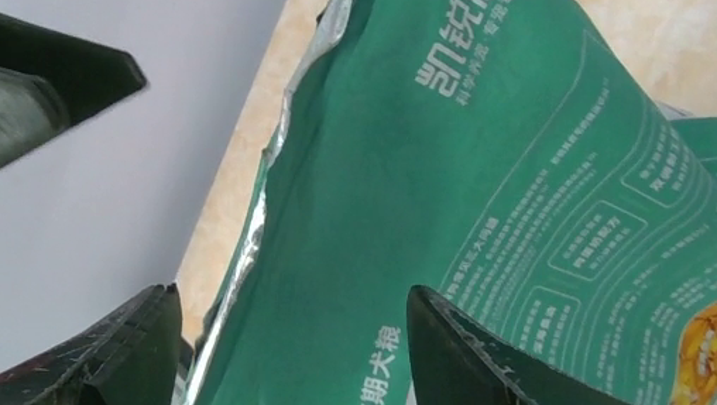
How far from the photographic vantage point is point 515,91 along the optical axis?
18.9cm

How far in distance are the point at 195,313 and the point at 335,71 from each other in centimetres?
63.8

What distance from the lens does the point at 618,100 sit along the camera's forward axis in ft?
0.667

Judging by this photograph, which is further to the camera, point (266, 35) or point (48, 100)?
point (266, 35)

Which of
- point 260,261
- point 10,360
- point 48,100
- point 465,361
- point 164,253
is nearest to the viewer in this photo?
point 465,361

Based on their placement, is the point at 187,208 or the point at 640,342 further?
the point at 187,208

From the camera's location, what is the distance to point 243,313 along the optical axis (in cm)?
16.4

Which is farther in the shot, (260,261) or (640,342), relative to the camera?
(640,342)

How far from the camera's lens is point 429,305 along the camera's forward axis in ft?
0.415

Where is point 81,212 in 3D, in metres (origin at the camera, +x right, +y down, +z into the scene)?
(-0.346, 0.012, 0.731)

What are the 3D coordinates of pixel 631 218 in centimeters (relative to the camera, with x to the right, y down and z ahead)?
(9.8, 0.6, 22.8)

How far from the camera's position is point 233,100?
825 millimetres

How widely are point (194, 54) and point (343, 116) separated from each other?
64.8cm

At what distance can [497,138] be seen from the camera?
0.634ft

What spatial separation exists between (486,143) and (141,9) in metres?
0.617

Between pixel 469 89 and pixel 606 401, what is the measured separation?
0.117 metres

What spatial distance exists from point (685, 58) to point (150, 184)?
0.609 meters

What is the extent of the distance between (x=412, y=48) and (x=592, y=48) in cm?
6.2

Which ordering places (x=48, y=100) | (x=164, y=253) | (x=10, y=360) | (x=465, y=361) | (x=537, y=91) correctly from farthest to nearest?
(x=164, y=253)
(x=10, y=360)
(x=537, y=91)
(x=48, y=100)
(x=465, y=361)

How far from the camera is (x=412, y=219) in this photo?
0.625 ft

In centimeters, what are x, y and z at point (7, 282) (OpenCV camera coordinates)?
(-42.2, 9.7, 69.7)

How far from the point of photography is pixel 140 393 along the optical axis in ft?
0.352

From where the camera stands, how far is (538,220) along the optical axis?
215 mm
